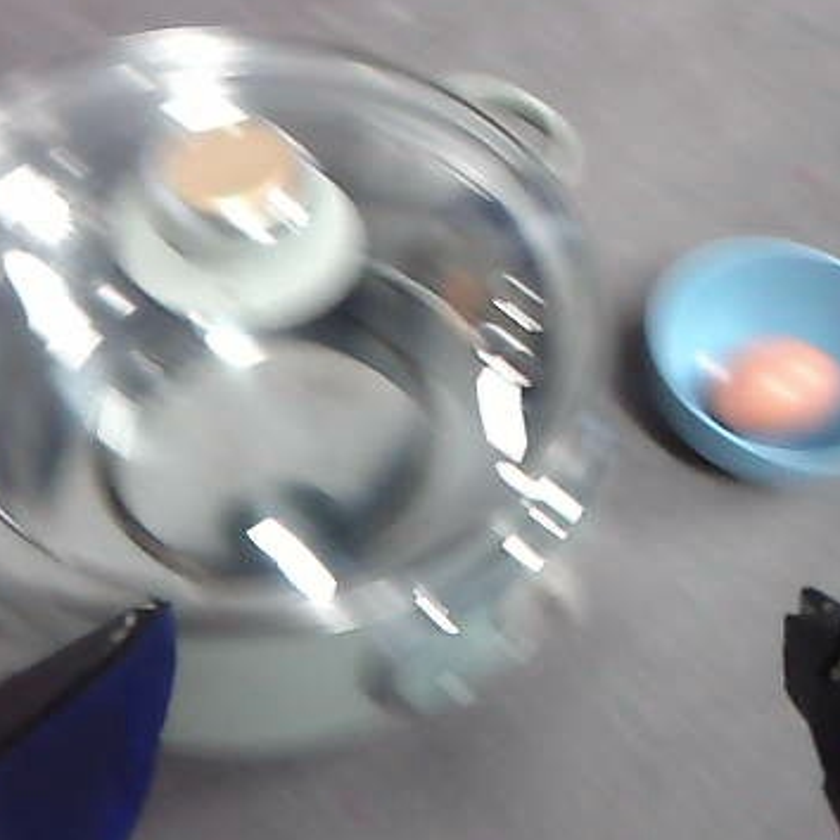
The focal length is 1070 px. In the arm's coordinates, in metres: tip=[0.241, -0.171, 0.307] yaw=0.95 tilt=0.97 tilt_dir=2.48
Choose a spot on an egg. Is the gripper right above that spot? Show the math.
Egg: pixel (777, 383)
Going straight down, the gripper lands: below the picture
Gap right in the picture ~ 0.142 m
Gap up in the picture ~ 0.227 m
Picture right, in the arm's axes = (cos(yaw), sin(yaw)) = (cos(0.95), sin(0.95)) = (0.582, 0.813)
Picture up, in the arm's axes = (-sin(yaw), cos(yaw)) = (-0.813, 0.582)
Move = gap right * picture right + gap up * picture up = 0.142 * (0.582, 0.813) + 0.227 * (-0.813, 0.582) = (-0.102, 0.248) m
Target = tip + move = (0.241, -0.171) + (-0.102, 0.248) = (0.139, 0.077) m
Distance to move = sqrt((-0.102)**2 + 0.248**2) = 0.268 m
Lined up (within 0.02 m)? 0.268 >= 0.02, so no
